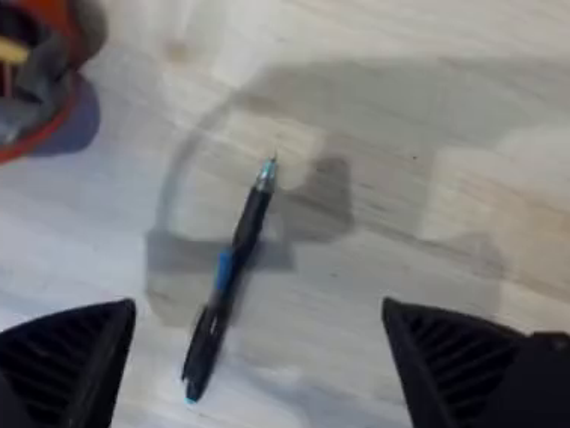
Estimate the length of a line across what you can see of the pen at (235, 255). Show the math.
Actual size: about 14.1 cm
Endpoints: (186, 396), (270, 159)
Size in pixels = sqrt((270 - 186)^2 + (396 - 159)^2) = 251 px
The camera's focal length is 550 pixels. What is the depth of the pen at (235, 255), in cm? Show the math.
Depth = focal length * actual size / size in pixels = 550 * 14.1 / 251 = 30.9 cm
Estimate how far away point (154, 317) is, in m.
0.316
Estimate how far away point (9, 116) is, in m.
0.238
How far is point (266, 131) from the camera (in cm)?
28.4
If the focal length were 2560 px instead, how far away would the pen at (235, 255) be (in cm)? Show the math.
Depth = focal length * actual size / size in pixels = 2560 * 14.1 / 251 = 143.8 cm
